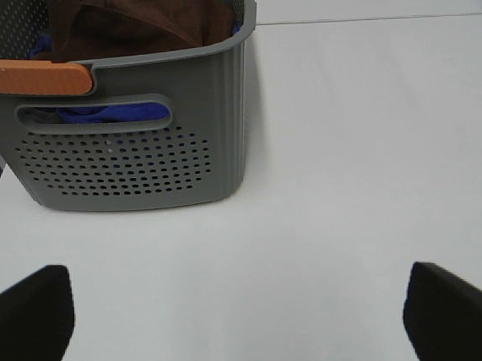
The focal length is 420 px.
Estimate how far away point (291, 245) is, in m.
0.414
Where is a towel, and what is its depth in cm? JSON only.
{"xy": [131, 29], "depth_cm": 46.0}
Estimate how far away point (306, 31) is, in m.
0.675
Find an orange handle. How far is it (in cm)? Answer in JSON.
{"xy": [31, 78], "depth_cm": 29.5}
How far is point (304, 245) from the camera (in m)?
0.414
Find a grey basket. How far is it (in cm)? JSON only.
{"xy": [131, 159], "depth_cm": 37.5}
